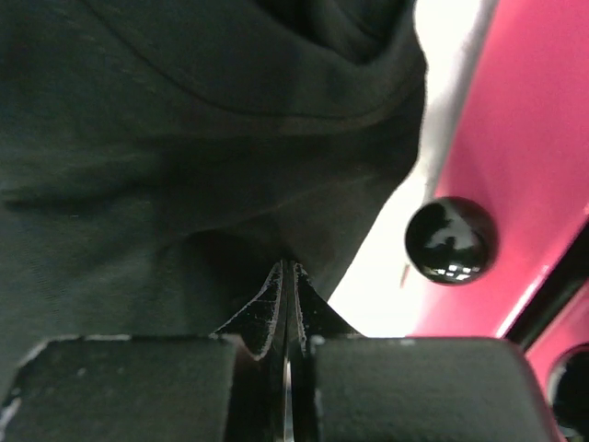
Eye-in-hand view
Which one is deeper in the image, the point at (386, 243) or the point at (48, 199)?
Farther: the point at (386, 243)
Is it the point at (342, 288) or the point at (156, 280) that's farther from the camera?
Probably the point at (342, 288).
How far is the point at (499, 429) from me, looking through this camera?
Roughly 1.1 inches.
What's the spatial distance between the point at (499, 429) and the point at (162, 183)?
Roughly 4.0 inches in a straight line.
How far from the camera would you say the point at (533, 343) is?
The depth is 4.6 inches.
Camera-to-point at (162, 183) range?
Depth: 4.3 inches.
